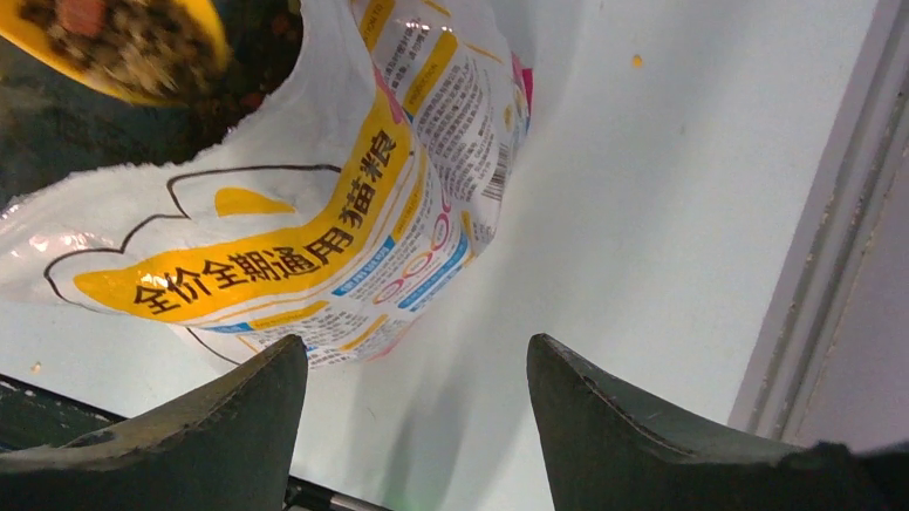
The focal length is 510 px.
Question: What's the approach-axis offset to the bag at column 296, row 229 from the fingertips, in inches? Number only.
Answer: 1.3

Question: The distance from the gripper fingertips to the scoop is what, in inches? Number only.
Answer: 6.9

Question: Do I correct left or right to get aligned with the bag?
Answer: left

